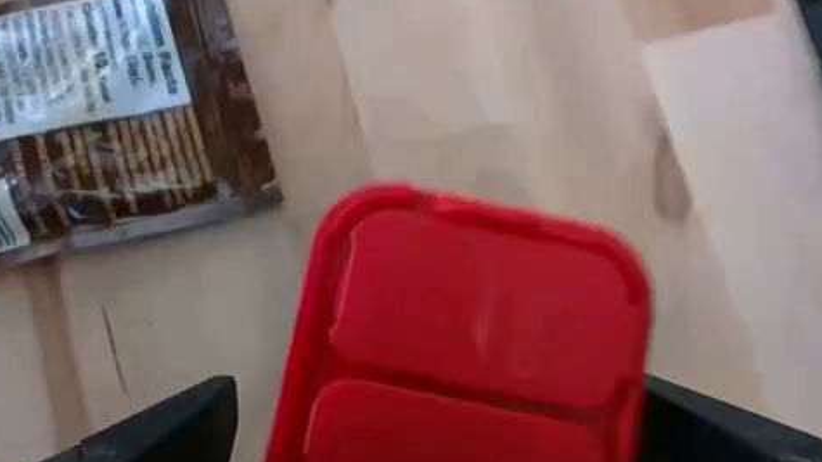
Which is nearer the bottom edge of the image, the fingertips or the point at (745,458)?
the point at (745,458)
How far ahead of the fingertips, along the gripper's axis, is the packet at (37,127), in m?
0.054m
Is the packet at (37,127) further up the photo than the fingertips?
yes
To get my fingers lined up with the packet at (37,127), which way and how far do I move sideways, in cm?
9.7cm left
